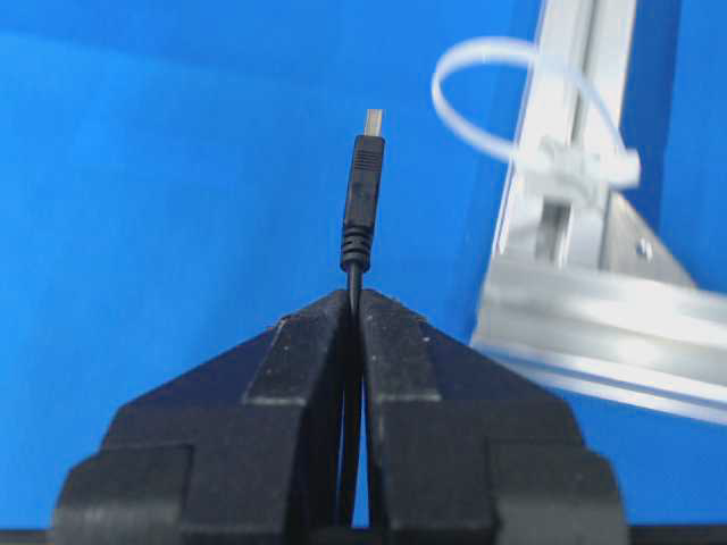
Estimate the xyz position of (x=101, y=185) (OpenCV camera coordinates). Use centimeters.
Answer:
(-8.9, -3.4, 25.6)

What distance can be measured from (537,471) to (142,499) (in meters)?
0.037

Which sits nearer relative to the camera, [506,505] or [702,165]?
[506,505]

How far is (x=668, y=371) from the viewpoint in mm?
195

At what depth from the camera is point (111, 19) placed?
0.942 ft

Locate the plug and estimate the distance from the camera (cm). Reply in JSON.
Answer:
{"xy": [364, 199], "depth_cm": 16.6}

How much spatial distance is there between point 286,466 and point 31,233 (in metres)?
0.209

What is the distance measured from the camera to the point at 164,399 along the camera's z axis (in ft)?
0.274

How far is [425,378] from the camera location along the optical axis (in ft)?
0.303

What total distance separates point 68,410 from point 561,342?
0.147 m

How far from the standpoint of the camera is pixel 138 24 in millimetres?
286

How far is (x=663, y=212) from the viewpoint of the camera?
0.245 meters

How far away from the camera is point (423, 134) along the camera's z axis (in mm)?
260

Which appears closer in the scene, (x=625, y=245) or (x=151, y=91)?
(x=625, y=245)

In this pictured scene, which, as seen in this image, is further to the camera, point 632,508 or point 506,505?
point 632,508

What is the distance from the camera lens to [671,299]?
204 mm

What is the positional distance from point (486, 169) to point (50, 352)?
0.508ft

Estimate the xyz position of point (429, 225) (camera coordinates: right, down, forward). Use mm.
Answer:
(24, -19, 246)
